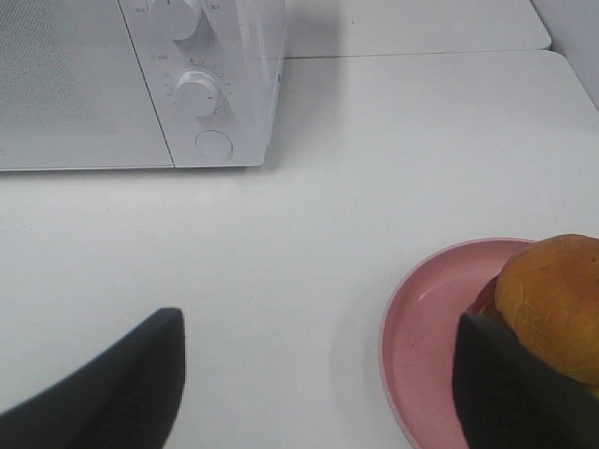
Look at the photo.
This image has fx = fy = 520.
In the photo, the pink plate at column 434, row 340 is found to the right of the gripper.
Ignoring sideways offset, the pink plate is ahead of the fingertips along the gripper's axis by 0.216 m.
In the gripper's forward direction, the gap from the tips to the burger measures 0.145 m.
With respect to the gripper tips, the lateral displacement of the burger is 0.143 m to the right.
